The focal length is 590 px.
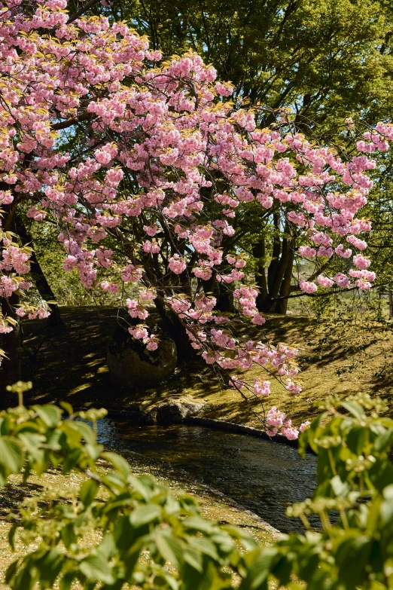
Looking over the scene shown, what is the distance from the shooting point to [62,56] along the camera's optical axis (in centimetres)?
866

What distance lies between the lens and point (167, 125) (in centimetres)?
800

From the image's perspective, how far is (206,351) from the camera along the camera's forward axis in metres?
8.79

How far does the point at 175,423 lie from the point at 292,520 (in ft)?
23.2

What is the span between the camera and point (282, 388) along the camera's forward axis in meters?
16.5

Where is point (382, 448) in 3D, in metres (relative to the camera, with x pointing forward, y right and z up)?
(1.88, 0.59, -0.49)

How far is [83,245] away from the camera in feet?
27.8

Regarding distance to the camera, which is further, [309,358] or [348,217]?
[309,358]

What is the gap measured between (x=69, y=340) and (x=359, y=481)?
20.5 meters

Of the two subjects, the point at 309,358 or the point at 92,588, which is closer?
the point at 92,588

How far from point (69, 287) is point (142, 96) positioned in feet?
86.1

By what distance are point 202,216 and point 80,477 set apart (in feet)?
23.8

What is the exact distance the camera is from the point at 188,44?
17.6 m

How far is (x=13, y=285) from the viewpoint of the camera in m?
7.48

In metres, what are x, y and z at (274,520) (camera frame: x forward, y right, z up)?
(8.87, 1.17, -3.39)

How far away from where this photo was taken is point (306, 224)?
926cm

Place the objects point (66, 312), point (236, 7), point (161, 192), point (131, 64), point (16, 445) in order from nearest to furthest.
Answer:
point (16, 445), point (161, 192), point (131, 64), point (236, 7), point (66, 312)

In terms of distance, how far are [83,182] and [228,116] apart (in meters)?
2.68

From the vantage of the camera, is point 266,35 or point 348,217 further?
point 266,35

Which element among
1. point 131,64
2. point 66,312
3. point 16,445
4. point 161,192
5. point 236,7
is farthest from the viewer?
point 66,312

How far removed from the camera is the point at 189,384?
58.6 ft

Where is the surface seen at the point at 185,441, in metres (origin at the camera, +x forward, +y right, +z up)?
(13.80, -0.26, -3.42)

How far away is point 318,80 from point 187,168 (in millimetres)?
9825
